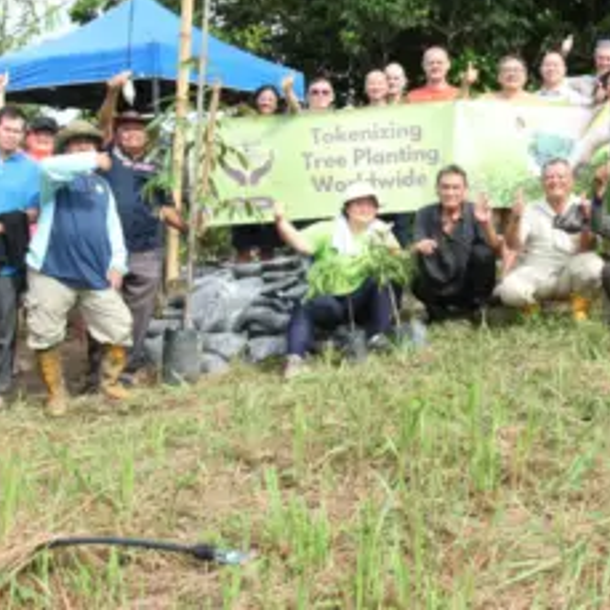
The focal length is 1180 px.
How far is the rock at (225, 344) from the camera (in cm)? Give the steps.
Edge pixels: (202, 339), (245, 348)
Real span ≈ 24.2 cm
Span in pixels = √((245 - 202)² + (348 - 339)²) = 44 px
Distance = focal length × real span / span in pixels = 1180 × 24.2 / 44 = 649.0 cm
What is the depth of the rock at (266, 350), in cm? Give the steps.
Edge pixels: (246, 351), (286, 344)
Real span ≈ 22.2 cm
Span in pixels = √((286 - 246)² + (351 - 344)²) = 41 px
Distance = focal length × real span / span in pixels = 1180 × 22.2 / 41 = 638.9 cm
